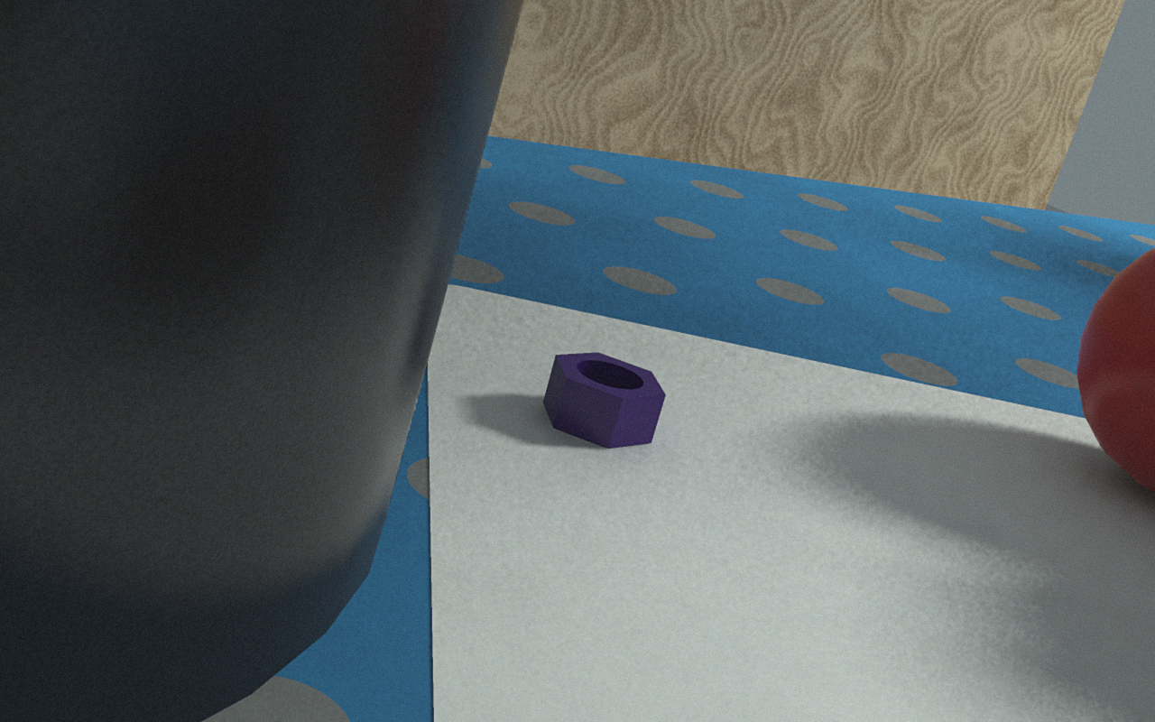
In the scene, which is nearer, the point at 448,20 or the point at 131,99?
the point at 131,99

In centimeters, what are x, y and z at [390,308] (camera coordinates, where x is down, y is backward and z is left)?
(-0.6, -15.4, 2.1)

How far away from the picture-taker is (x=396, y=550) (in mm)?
198

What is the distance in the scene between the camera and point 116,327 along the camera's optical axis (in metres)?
0.118

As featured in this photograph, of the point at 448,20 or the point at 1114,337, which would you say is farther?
the point at 1114,337

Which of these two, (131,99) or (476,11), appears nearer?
(131,99)

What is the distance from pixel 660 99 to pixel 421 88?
0.485m

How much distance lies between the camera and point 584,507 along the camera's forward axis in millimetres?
227

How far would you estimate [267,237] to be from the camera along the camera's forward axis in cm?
12.7

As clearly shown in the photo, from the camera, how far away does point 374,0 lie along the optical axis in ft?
0.415

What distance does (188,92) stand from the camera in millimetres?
113

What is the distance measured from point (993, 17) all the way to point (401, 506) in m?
0.574

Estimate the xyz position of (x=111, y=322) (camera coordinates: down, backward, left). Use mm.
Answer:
(-3, -118, 39)

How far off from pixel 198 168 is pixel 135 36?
0.013m

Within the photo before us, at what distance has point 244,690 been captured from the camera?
0.157 metres

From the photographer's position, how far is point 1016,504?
279 mm

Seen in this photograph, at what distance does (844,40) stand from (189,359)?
0.571 m
